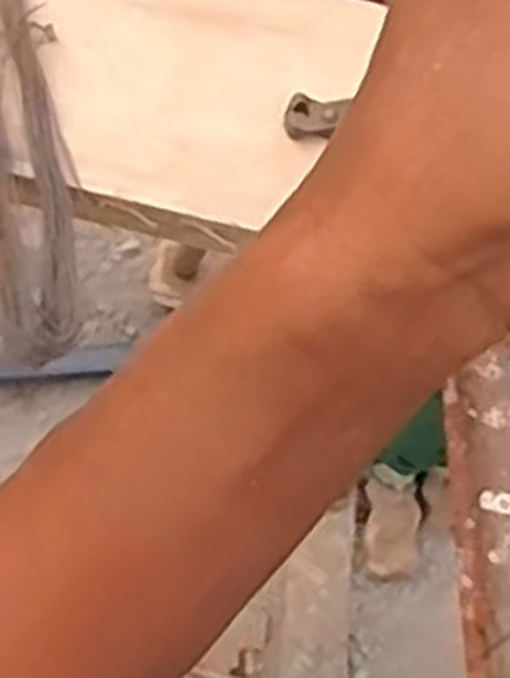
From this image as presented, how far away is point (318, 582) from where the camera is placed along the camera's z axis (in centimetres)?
262.4

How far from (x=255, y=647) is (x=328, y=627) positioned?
0.171 metres

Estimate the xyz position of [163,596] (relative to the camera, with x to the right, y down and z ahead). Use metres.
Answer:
(-0.022, 0.060, 0.271)

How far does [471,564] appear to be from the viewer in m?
0.876

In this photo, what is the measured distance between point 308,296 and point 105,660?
0.373 ft

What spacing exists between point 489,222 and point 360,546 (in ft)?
8.211

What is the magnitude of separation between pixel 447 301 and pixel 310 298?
27 millimetres

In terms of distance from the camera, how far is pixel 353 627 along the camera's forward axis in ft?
8.655

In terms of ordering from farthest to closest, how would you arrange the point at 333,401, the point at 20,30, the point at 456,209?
the point at 20,30 > the point at 333,401 > the point at 456,209

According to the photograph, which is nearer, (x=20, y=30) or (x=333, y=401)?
(x=333, y=401)

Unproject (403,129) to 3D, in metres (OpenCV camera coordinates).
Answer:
(0.027, -0.039, 0.210)

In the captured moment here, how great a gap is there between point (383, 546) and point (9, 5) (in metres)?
2.095

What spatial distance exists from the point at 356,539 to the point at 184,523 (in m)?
2.439

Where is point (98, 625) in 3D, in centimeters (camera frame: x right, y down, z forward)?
(-3.7, 6.8, 27.5)

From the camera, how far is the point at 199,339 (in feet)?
0.803

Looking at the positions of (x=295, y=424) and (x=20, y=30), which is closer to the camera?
(x=295, y=424)

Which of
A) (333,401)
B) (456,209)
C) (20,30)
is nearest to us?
(456,209)

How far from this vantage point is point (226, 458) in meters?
0.249

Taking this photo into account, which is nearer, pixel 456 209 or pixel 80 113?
pixel 456 209

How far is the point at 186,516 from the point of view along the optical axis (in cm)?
25.8

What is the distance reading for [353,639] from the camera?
104.02 inches

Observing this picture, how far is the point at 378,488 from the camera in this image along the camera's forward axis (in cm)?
266.6

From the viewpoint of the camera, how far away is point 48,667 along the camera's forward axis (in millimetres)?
280
